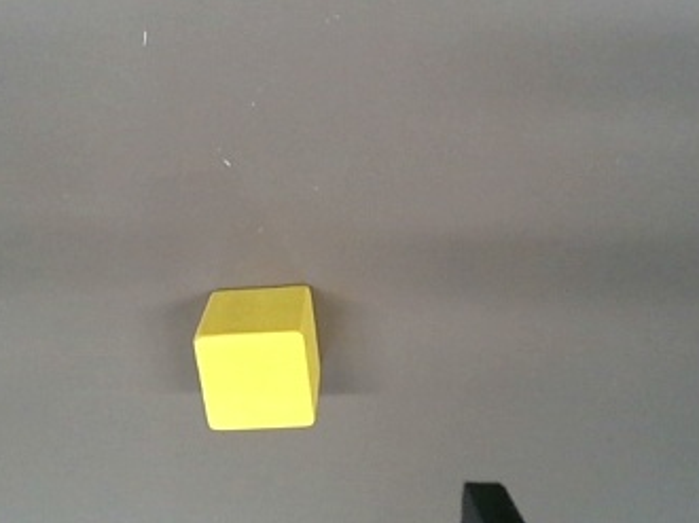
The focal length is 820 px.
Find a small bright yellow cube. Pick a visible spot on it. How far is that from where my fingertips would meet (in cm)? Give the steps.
Where the fingertips would meet: at (228, 502), depth ≈ 16.4 cm
Small bright yellow cube: at (257, 348), depth ≈ 35.8 cm
Forward = object depth − fingertip depth = 35.8 − 16.4 = 19.4 cm
Right of the fingertips ≈ 0.0 cm
Down from the fingertips ≈ 0.3 cm
Total distance = √(forward² + right² + down²) = √(19.4² + 0.0² + 0.3²) = 19.4 cm
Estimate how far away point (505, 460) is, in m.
0.427
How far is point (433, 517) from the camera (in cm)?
44.4
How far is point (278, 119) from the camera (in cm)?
37.4
